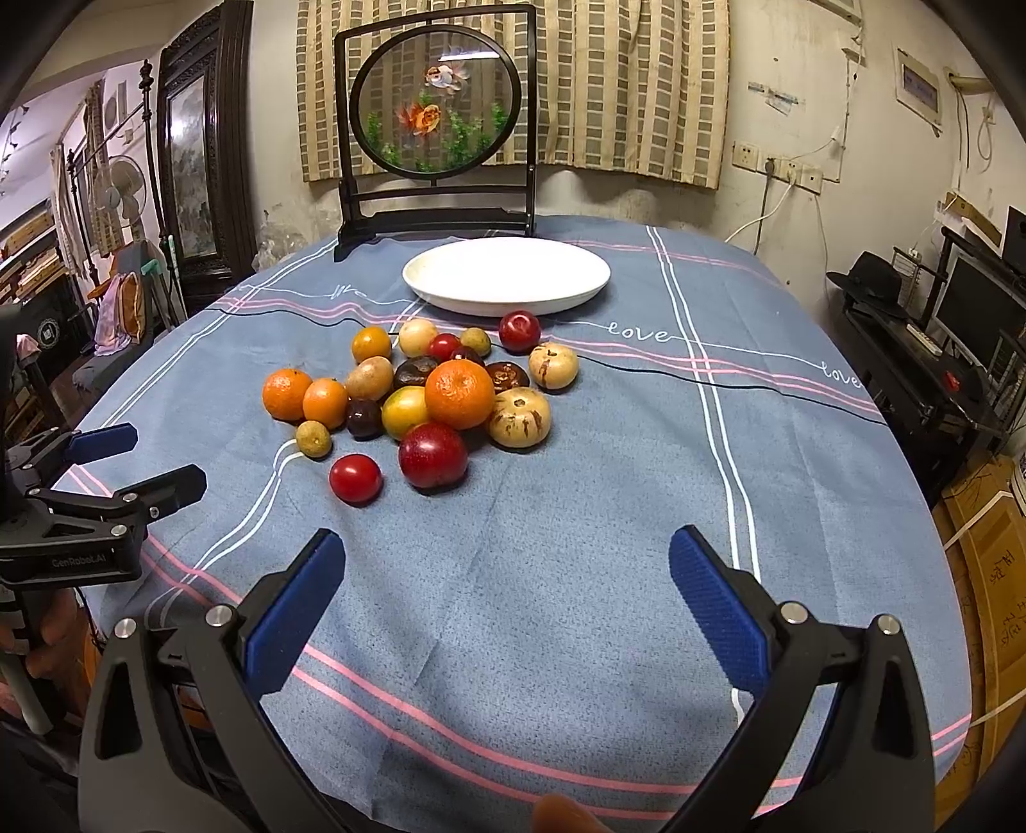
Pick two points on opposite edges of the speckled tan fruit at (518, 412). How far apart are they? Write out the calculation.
Real span ≈ 4.3 cm
Endpoints: (518, 387), (518, 448)
Span in pixels = 448 - 387 = 61 px
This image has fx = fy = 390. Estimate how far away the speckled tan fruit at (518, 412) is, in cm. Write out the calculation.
Distance = focal length · real span / span in pixels = 390 · 4.3 / 61 = 27.5 cm
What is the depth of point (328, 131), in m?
1.035
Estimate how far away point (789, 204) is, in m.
0.901
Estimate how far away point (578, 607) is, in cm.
17.8
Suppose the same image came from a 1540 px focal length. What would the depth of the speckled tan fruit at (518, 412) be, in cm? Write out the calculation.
Distance = focal length · real span / span in pixels = 1540 · 4.3 / 61 = 108.6 cm
